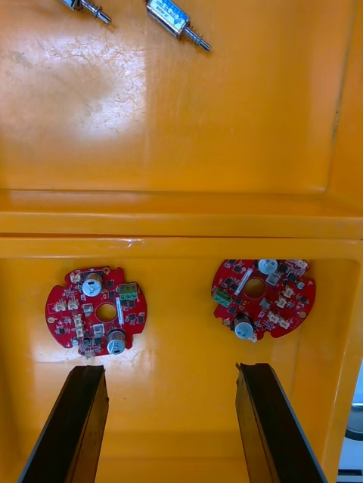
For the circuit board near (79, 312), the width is 9 cm.
